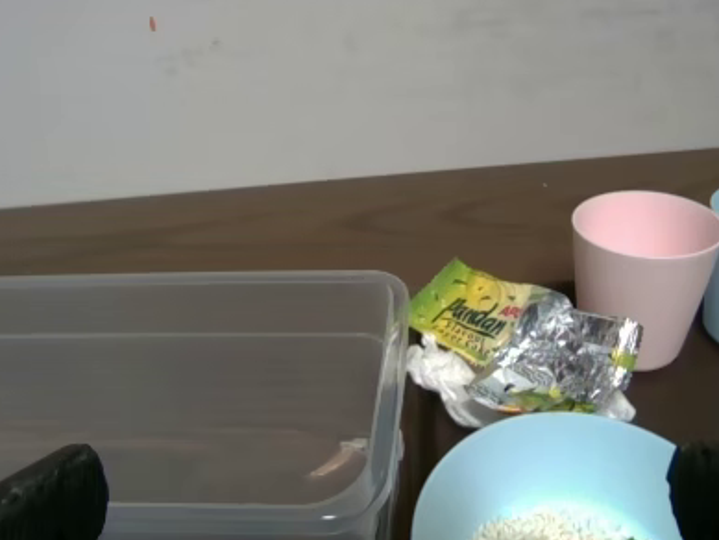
Prompt: Which side, right or left, should the arm veer to deliberately nudge the cups @ (645, 270)?
Response: right

Prompt: Should someone push the cups @ (645, 270) rightward, as the camera sees it, to bring it within the gripper's reach?
Response: no

